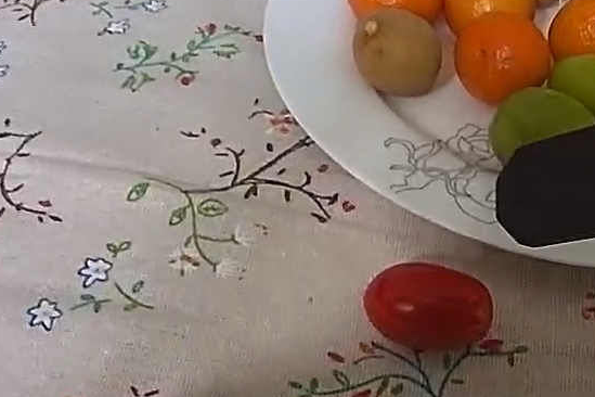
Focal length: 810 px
- With an aperture of 5 cm, is the gripper too narrow for the red fruit seen at x=416, y=302?
- No
- Take the red fruit seen at x=416, y=302 as the reference point: in the frame, is the white plate seen at x=423, y=150 up or down from it?
- Up
- Would the white plate seen at x=423, y=150 need to be nudged right or left to be horizontally centred in the image?
- Left
